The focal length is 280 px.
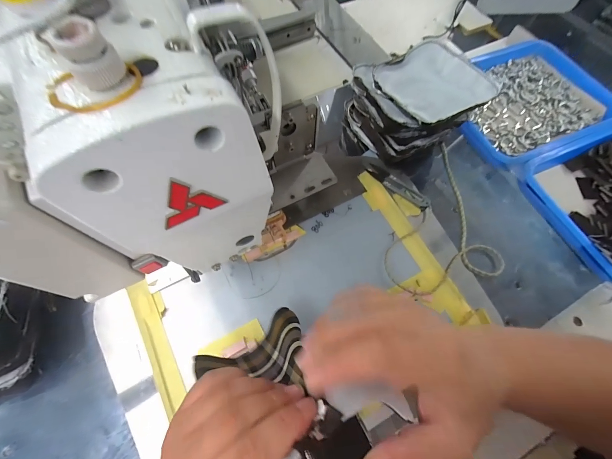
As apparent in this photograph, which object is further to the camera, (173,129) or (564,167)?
(564,167)

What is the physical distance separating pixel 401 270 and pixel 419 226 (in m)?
0.072

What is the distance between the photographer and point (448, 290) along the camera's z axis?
34.8cm

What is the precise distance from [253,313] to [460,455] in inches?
9.08

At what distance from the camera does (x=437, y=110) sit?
34.2 centimetres

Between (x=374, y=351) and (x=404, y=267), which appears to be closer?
(x=374, y=351)

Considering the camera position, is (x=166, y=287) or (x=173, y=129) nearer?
(x=173, y=129)

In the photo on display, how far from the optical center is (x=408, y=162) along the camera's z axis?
17.59 inches

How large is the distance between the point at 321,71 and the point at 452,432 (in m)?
0.546

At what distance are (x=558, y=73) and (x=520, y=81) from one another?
0.081 m

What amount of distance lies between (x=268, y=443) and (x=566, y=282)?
1.359ft

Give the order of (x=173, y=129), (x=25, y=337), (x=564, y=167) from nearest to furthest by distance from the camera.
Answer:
(x=173, y=129) < (x=25, y=337) < (x=564, y=167)

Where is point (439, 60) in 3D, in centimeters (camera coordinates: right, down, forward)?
(17.9, -22.8, 37.8)

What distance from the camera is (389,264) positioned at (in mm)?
359

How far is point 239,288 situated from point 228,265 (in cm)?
3.2

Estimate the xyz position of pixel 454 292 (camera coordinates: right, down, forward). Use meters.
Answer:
(0.183, 0.078, 0.347)

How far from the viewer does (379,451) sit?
6.37 inches

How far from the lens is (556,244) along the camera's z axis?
38.7 cm

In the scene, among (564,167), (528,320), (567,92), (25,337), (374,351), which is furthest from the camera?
(567,92)

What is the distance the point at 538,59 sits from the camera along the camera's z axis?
1.776ft

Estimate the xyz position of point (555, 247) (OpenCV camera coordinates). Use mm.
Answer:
(341, 24, 385)

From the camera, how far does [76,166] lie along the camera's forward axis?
0.112 metres

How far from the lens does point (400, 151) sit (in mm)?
389
